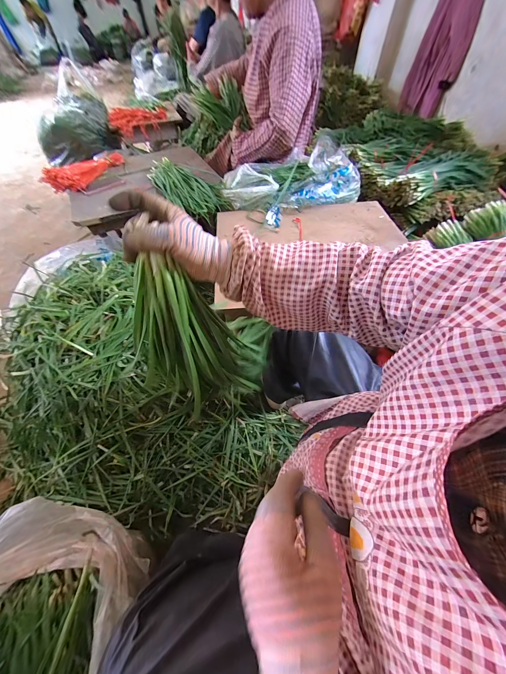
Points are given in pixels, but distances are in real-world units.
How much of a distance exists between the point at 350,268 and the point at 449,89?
2559 millimetres

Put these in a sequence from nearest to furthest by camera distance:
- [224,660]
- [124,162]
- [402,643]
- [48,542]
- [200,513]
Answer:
[402,643], [224,660], [48,542], [200,513], [124,162]

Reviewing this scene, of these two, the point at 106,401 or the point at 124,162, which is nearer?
the point at 106,401

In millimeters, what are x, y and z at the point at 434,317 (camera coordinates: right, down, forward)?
(161, -17, 205)

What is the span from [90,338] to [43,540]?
436mm

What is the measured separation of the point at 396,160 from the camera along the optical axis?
1.107 meters

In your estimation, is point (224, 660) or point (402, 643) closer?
point (402, 643)

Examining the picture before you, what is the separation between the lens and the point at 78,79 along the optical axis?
162.1 centimetres

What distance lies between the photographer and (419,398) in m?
0.203

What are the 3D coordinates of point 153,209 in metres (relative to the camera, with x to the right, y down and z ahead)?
(-0.121, -0.155, 0.281)

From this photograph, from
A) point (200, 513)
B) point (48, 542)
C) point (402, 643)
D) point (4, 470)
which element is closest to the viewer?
point (402, 643)

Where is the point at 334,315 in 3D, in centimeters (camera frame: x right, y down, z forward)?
(11.0, -2.9, 31.3)

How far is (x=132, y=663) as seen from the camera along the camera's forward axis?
0.240 metres

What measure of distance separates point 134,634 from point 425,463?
36.7 cm

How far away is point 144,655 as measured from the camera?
0.243 metres

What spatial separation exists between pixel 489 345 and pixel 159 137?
2.070 meters

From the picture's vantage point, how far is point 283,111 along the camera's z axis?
863 millimetres

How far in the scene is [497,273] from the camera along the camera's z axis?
17.4cm

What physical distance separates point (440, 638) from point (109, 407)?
752 millimetres

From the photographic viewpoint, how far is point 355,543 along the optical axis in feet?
0.670

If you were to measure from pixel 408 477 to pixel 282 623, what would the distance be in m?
0.135

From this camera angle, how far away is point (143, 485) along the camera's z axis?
66.1 cm

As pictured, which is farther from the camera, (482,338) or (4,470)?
(4,470)
